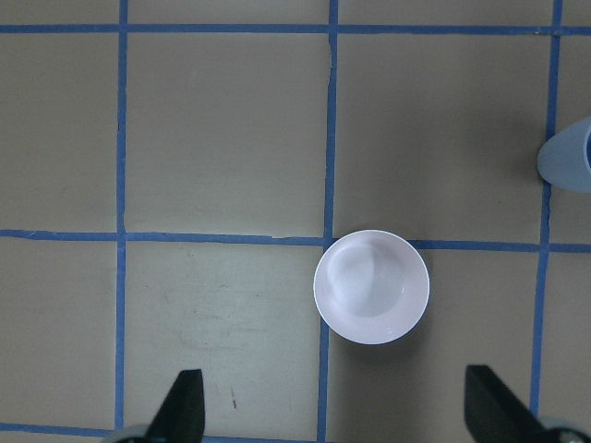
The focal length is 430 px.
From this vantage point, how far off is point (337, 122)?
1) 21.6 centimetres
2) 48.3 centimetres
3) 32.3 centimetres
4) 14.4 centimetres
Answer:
2
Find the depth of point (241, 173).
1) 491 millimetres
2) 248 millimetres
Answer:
1
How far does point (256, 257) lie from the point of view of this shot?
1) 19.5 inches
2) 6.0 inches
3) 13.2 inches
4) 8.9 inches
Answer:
1
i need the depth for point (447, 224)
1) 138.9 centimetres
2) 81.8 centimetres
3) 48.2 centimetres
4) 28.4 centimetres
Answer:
3
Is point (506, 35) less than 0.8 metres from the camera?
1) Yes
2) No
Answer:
1
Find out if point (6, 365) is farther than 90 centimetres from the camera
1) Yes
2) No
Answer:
2
